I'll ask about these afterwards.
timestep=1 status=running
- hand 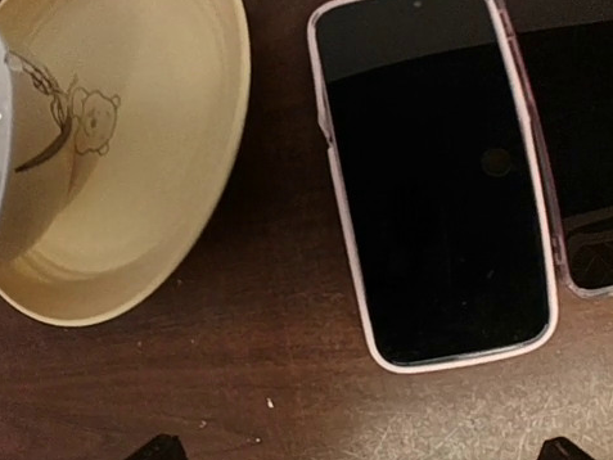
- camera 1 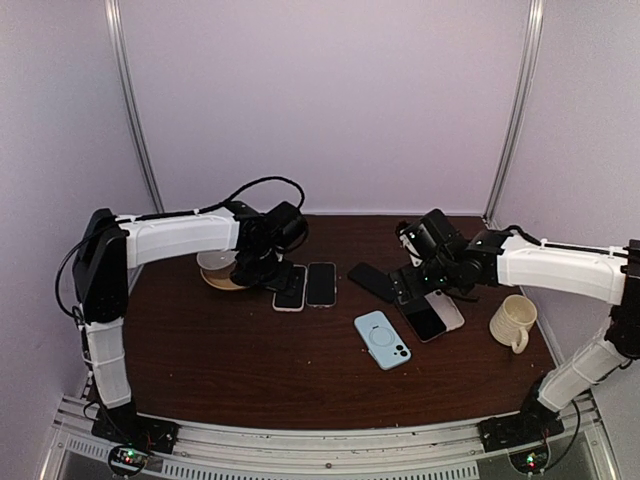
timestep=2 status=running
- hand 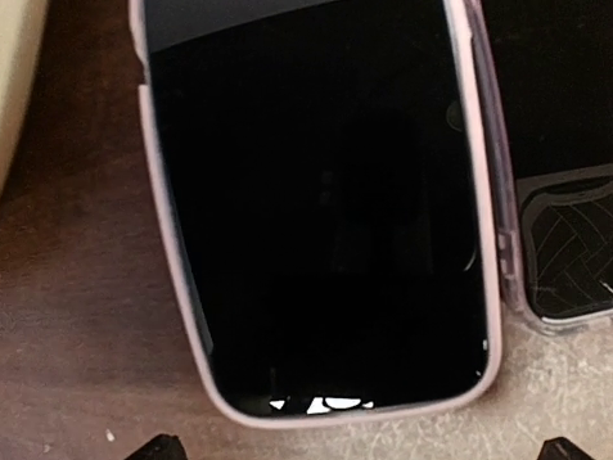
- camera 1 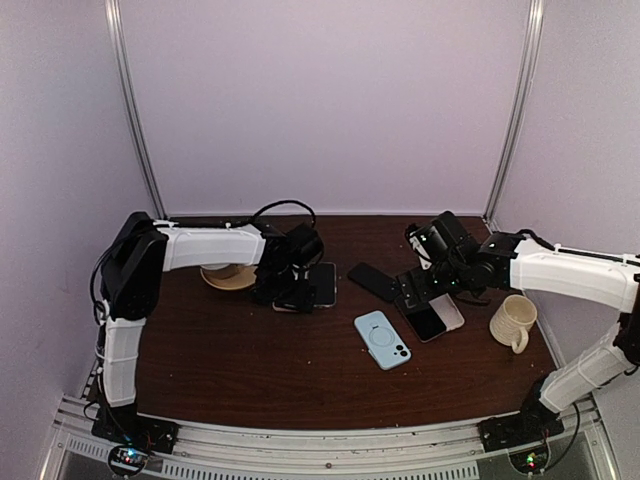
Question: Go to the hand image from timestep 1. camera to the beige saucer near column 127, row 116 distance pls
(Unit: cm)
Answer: I'd say 19.1 cm.

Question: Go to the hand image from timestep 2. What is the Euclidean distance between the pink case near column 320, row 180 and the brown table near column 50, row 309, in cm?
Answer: The distance is about 10.0 cm.

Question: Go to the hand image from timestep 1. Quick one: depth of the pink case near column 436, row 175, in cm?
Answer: Roughly 15.2 cm.

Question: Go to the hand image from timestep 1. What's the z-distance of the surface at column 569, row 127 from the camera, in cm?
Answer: Roughly 14.0 cm.

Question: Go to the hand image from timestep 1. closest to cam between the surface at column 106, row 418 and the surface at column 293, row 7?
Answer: The surface at column 293, row 7, it seems.

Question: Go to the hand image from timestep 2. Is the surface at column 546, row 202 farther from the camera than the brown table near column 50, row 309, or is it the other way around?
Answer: The farther one is the brown table near column 50, row 309.

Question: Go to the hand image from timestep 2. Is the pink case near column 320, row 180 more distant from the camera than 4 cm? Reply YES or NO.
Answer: YES.

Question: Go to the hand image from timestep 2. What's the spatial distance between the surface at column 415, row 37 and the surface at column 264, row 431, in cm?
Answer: Around 11.2 cm.

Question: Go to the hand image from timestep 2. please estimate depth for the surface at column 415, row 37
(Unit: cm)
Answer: Depth: 8.5 cm.

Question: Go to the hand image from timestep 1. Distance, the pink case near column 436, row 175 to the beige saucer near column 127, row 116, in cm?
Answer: 14.3 cm or so.

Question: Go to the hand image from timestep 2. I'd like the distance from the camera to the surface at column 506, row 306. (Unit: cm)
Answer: 10.1 cm or so.

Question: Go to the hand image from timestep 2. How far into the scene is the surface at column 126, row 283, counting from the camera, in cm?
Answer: The camera is 11.8 cm from the surface at column 126, row 283.

